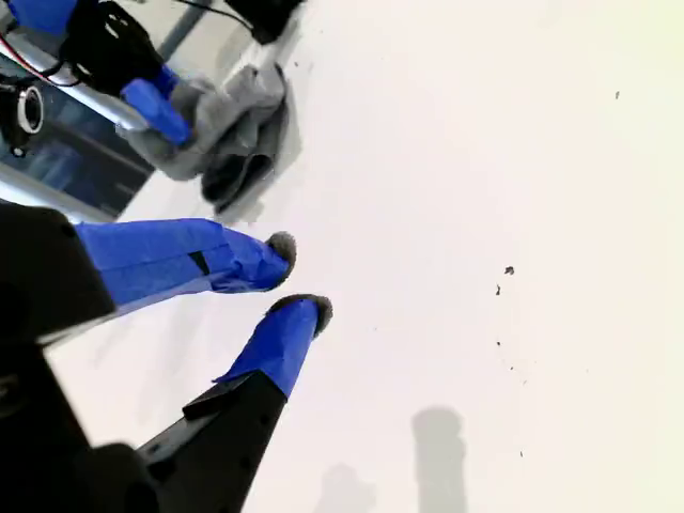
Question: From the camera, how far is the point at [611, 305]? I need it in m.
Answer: About 0.15 meters from the camera.

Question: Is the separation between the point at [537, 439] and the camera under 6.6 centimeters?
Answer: No.

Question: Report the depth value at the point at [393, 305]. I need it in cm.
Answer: Estimated at 22 centimeters.

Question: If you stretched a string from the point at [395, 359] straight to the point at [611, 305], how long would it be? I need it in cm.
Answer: Looks like 8 centimeters.

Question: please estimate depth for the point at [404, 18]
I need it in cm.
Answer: About 35 centimeters.

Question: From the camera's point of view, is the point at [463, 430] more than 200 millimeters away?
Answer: No.

